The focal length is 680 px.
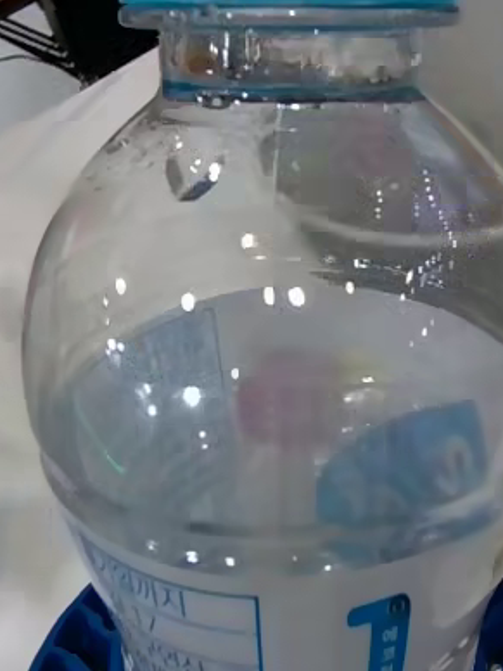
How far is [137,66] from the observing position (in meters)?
0.870

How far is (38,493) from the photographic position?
0.548 metres

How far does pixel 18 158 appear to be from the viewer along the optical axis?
82.9 cm

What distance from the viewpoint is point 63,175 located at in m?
0.784

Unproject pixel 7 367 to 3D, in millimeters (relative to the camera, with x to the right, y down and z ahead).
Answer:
(-224, 30, 639)

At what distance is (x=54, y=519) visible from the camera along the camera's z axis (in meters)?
0.530

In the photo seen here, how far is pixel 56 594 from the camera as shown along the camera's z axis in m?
0.493

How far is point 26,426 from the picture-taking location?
0.593 m

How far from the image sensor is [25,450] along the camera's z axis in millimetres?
578

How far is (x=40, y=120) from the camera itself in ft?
2.829
